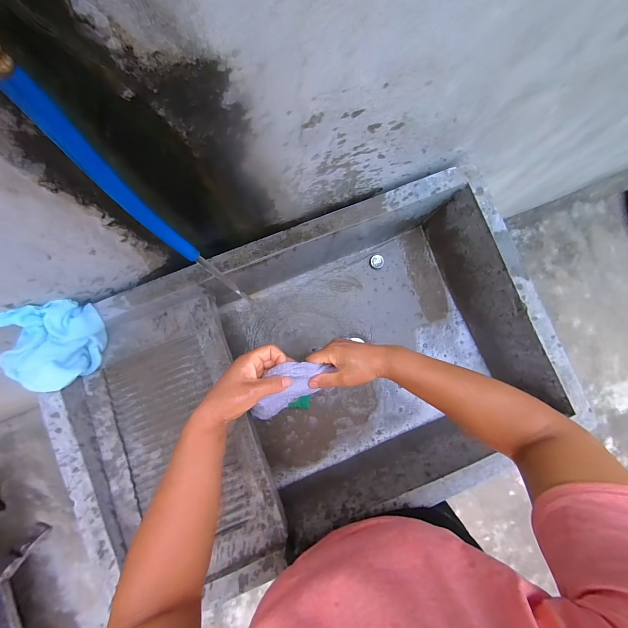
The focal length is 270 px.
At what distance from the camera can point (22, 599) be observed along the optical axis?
115.2 centimetres

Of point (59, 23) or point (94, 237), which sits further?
point (94, 237)

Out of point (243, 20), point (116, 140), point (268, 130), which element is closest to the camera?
point (243, 20)

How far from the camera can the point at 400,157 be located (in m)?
0.446

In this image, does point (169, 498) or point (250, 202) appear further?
point (250, 202)

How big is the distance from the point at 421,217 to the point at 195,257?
537 mm

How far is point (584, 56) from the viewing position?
37.8cm

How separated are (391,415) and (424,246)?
1.427 ft

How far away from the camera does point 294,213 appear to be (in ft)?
1.585

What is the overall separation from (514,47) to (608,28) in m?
0.160

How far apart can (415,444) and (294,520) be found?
0.948ft

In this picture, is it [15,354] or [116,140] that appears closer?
[116,140]

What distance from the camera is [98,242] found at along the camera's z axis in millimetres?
346

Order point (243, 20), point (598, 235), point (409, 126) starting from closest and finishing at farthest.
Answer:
point (243, 20) < point (409, 126) < point (598, 235)

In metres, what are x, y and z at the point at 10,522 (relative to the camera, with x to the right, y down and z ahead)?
(-1.408, 0.968, 1.260)

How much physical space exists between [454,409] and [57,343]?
0.597 meters

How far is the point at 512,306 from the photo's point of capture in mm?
530

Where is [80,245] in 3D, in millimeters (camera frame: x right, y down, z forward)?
(-291, -85, 338)

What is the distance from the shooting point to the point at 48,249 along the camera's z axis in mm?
324

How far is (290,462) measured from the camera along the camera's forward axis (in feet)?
2.117

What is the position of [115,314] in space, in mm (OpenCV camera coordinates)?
(-346, 0, 472)

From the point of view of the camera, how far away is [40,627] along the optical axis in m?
1.170

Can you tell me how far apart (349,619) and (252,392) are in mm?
214
